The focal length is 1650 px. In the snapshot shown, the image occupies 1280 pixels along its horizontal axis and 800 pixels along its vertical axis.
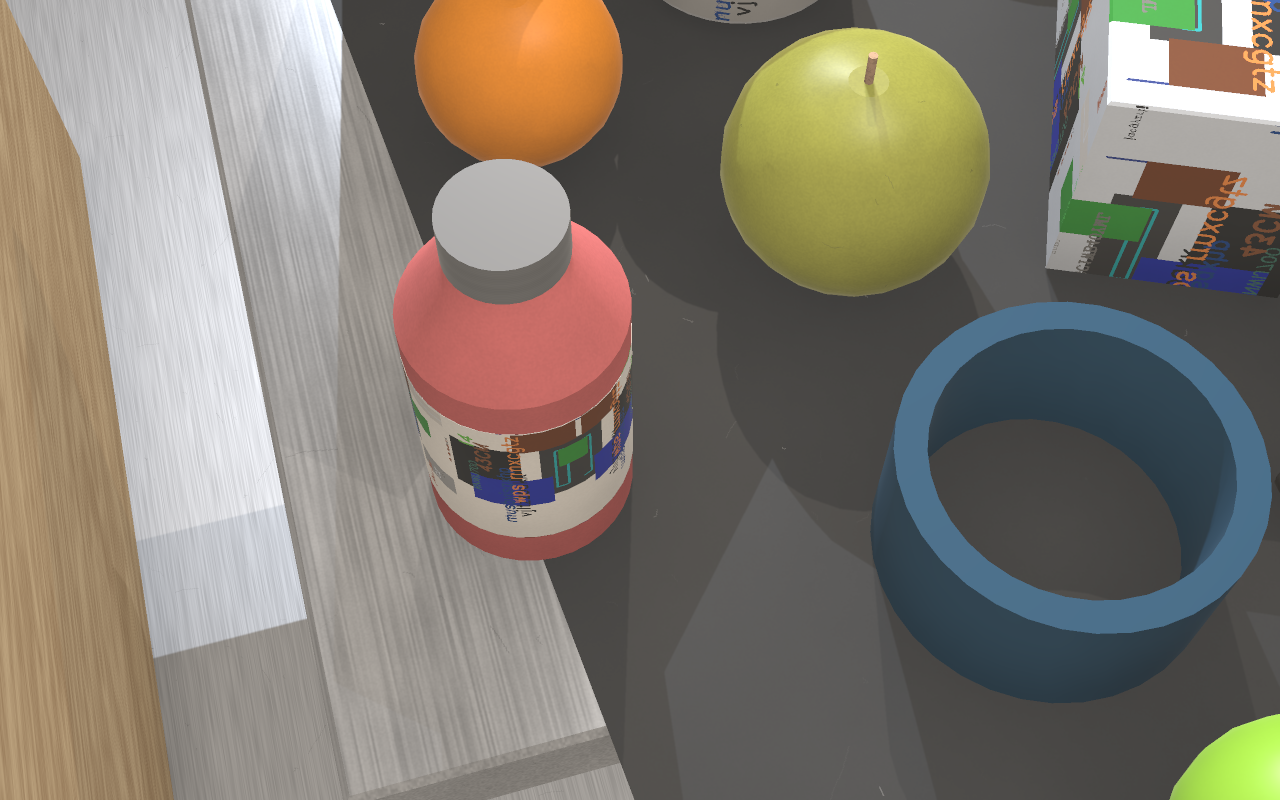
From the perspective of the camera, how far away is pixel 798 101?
0.442 m

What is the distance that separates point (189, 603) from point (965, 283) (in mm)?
898

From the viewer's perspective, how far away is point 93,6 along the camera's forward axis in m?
1.553

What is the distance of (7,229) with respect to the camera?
1093mm

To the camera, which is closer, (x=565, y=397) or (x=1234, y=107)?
(x=565, y=397)

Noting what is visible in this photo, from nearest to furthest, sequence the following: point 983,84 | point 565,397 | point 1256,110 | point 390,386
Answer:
point 565,397
point 1256,110
point 390,386
point 983,84

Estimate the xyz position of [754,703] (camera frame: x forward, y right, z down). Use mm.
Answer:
(427, 30, 79)

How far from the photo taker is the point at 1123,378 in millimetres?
439

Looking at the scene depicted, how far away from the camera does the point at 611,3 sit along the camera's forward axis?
1.797 feet

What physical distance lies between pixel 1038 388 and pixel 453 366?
17.2 cm

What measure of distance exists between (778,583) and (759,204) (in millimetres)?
103

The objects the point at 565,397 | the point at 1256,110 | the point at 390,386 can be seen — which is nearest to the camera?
the point at 565,397

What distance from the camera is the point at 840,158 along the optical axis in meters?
0.435

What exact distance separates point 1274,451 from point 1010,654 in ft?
0.377

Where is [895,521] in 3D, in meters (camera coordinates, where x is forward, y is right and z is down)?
(0.415, 0.064, 0.031)

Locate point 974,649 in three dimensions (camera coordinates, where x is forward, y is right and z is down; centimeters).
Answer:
(41.5, 8.4, 6.3)

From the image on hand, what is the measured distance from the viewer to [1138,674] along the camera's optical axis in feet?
1.373

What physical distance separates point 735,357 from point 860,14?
14.0 centimetres

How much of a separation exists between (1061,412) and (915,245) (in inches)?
2.57

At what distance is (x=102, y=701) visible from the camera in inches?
40.56

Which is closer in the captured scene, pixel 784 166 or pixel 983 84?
pixel 784 166

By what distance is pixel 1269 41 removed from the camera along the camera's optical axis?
1.440ft

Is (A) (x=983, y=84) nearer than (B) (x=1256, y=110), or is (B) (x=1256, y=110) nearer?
(B) (x=1256, y=110)
